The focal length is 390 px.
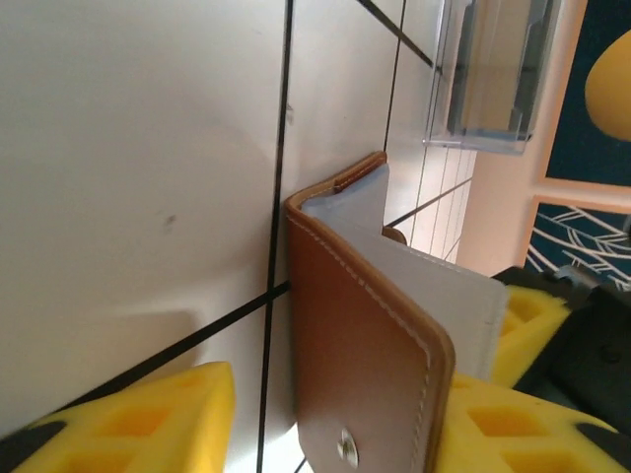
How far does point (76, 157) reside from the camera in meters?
0.06

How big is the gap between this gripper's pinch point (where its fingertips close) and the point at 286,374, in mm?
58

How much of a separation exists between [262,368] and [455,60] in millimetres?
239

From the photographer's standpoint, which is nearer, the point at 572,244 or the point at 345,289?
the point at 345,289

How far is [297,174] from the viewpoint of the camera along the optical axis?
12.5cm

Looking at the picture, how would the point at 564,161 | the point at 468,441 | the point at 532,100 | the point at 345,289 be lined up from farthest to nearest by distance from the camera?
the point at 564,161
the point at 532,100
the point at 345,289
the point at 468,441

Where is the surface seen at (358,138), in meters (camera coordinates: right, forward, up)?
(0.019, 0.165, 0.043)

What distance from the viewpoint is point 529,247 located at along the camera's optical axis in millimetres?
680

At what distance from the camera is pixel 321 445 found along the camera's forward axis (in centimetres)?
13.3

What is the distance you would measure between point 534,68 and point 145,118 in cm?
25.4

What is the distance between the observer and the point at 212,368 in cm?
8.6

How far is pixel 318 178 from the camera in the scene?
0.14 m

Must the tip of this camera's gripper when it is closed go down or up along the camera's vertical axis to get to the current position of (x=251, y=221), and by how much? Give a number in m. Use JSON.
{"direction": "up", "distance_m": 0.039}

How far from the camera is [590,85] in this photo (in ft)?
1.98

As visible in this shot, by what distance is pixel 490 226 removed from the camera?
689 millimetres

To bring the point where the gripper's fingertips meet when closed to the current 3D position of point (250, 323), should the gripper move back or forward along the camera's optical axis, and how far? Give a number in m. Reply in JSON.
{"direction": "forward", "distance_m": 0.024}

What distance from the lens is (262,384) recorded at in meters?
0.13

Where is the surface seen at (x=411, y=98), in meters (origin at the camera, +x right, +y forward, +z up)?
(0.057, 0.224, 0.081)

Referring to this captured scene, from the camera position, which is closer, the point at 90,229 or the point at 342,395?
the point at 90,229

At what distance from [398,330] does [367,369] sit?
0.02 meters

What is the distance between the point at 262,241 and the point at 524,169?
26.22 inches

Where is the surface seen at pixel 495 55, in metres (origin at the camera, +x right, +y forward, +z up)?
(0.118, 0.250, 0.119)

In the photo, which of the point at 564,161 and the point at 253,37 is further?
the point at 564,161

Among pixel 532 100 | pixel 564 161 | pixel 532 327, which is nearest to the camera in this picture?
pixel 532 327

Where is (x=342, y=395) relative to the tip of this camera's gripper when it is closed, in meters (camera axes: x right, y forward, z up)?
(0.007, 0.013, -0.009)

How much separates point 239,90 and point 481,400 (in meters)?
0.08

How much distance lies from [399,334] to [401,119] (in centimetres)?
17.0
